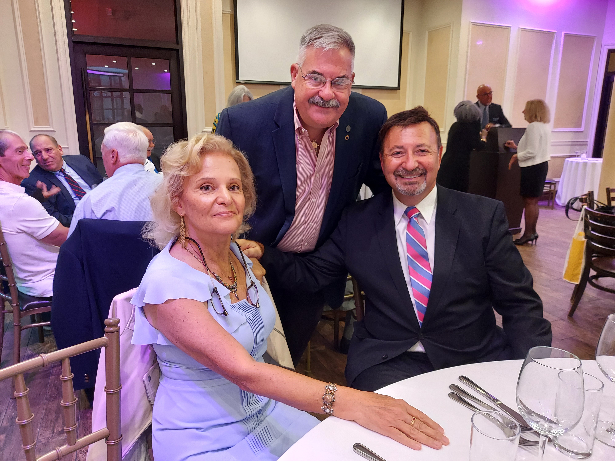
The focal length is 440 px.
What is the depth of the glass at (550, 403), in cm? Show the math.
Edges: (541, 346), (541, 459)
True span ≈ 17.3 cm
Span in pixels = 459 - 346 = 113 px
Depth = focal length · true span / span in pixels = 440 · 17.3 / 113 = 67.4 cm
